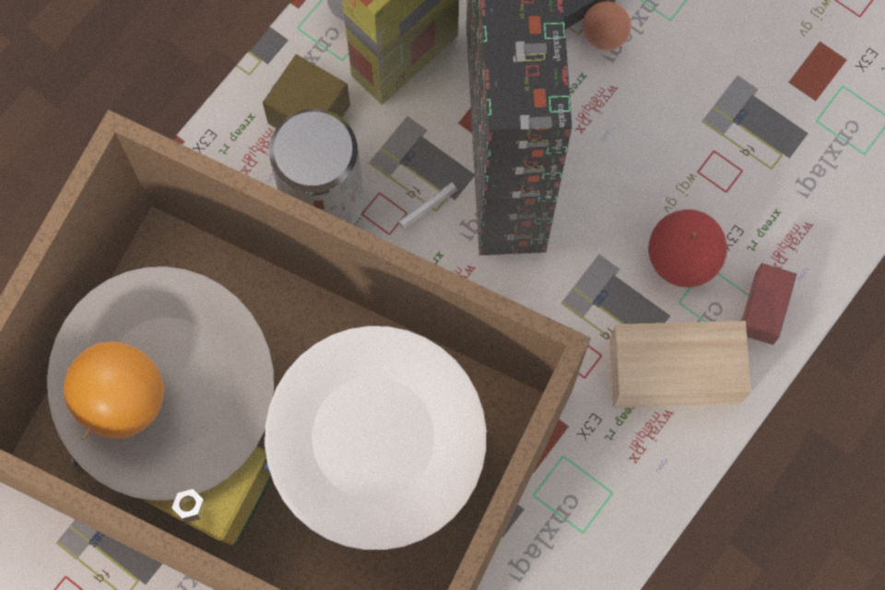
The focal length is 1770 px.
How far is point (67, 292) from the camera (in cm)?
131.8
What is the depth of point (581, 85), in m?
1.452
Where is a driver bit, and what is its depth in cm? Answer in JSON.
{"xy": [428, 206], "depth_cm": 141.6}
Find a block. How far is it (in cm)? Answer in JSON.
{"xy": [768, 302], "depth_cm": 137.2}
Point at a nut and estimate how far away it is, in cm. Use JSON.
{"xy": [183, 500], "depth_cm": 125.0}
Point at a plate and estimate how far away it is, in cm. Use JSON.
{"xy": [375, 438], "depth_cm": 124.2}
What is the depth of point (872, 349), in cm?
211.9
